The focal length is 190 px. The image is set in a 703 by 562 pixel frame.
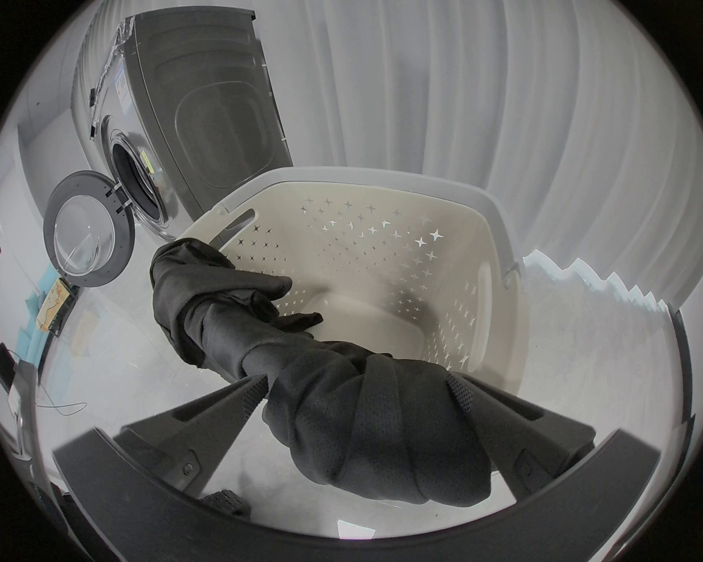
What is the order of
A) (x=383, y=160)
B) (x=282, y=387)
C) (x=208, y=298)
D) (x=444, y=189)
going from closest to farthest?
(x=282, y=387), (x=208, y=298), (x=444, y=189), (x=383, y=160)

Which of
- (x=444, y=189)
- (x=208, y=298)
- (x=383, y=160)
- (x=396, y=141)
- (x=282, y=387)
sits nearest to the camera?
(x=282, y=387)

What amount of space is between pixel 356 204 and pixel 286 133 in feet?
1.547

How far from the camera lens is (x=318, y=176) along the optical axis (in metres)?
0.281

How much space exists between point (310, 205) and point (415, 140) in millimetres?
363

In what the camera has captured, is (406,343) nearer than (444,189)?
No

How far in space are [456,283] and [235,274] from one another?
297 mm

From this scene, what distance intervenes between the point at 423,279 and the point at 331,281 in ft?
0.761

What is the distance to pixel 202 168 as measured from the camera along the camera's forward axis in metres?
0.315

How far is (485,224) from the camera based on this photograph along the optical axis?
0.584 feet

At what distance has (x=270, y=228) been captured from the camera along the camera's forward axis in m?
0.359

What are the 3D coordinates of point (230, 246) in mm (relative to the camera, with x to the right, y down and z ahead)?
(-209, -59, 293)

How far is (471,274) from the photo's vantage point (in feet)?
0.679

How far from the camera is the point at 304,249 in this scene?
42.3cm

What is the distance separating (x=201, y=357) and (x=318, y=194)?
0.290m

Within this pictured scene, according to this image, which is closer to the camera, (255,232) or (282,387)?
(282,387)

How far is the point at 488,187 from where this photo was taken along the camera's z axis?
42.5cm

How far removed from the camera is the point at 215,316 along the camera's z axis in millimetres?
153

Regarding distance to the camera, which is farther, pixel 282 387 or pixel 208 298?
pixel 208 298

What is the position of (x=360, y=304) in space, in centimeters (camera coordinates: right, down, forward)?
(2.2, 6.0, 48.7)

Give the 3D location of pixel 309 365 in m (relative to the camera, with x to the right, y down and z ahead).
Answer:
(-0.025, 0.051, 0.108)

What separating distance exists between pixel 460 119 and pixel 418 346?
57.7cm

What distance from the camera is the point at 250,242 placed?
0.331 metres
